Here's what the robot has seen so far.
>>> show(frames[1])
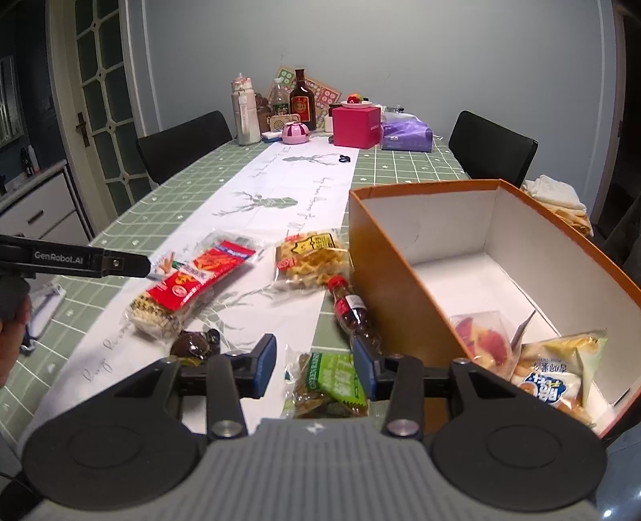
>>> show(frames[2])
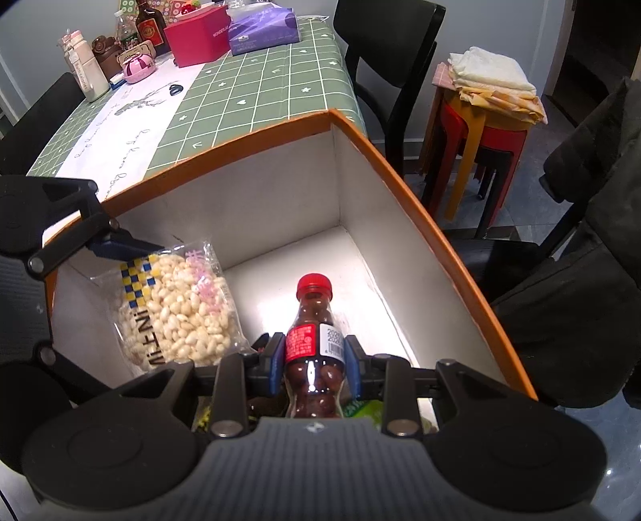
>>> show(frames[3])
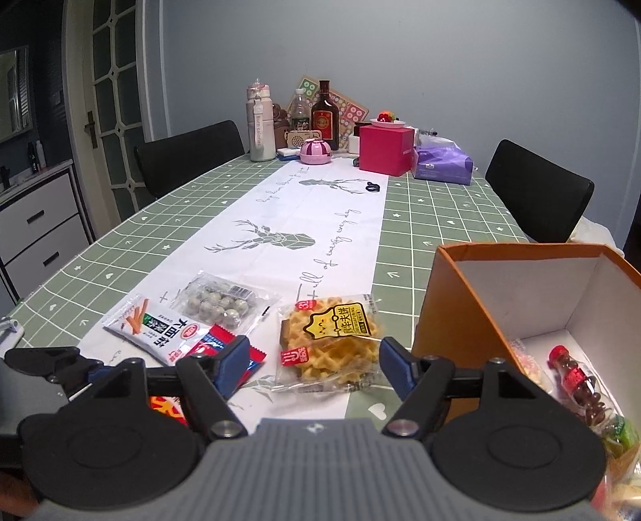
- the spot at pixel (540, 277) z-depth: 20.8 cm
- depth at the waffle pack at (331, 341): 22.7 cm
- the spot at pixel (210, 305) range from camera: 29.9 cm
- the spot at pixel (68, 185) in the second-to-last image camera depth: 11.4 cm
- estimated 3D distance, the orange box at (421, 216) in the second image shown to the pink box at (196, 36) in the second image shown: 66.1 cm
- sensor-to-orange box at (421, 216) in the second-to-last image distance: 11.4 cm
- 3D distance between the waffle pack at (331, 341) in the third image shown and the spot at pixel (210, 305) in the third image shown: 14.2 cm
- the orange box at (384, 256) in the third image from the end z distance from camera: 22.9 cm
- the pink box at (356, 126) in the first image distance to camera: 79.4 cm
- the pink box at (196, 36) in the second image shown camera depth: 45.7 cm
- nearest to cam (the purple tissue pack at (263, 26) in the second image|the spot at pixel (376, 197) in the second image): The spot at pixel (376, 197) in the second image
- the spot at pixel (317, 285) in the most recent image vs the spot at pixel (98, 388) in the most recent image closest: The spot at pixel (98, 388) in the most recent image
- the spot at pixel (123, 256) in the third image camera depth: 41.7 cm
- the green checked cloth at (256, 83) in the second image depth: 41.4 cm
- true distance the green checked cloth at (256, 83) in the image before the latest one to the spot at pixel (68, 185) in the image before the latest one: 39.8 cm
